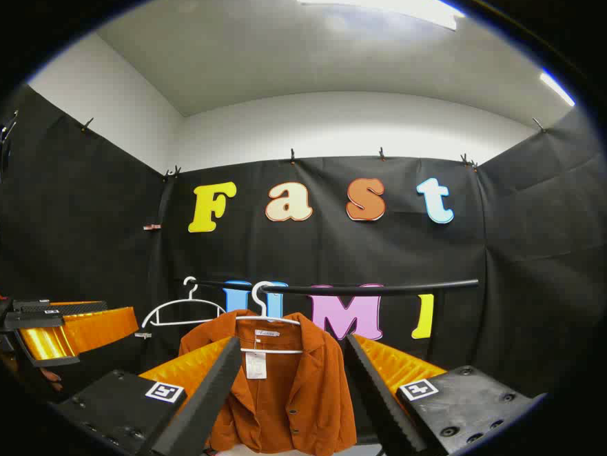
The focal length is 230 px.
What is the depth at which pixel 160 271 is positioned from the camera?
97.9 centimetres

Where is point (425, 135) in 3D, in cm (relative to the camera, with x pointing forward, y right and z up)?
(150.4, 103.5, 89.2)

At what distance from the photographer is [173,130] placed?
1.731 meters

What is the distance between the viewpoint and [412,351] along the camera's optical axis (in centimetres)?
74.9

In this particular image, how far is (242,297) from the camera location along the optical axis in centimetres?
90.0

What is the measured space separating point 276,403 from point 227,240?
828 millimetres

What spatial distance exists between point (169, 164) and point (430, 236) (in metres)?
2.107

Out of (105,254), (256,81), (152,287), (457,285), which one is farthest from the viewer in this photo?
(256,81)

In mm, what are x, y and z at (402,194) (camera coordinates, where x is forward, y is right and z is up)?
(1029, 499, 193)

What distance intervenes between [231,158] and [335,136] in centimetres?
82.4

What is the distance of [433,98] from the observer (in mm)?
1729

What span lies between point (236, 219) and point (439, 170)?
1.173 metres

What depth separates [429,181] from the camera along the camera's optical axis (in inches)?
40.86

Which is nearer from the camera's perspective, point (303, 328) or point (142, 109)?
point (303, 328)

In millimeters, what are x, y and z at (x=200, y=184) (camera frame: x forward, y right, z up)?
(1153, -587, 291)

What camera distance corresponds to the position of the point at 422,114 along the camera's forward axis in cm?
162.0

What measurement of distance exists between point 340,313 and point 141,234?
43.61 inches

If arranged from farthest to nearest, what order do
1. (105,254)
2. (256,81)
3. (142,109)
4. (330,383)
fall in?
(256,81) > (142,109) > (105,254) > (330,383)

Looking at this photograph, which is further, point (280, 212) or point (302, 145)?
point (302, 145)

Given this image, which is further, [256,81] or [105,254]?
[256,81]

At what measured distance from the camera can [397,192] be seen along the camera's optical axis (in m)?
1.038

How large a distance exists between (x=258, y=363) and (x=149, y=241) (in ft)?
3.273

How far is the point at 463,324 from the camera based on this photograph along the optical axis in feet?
2.565
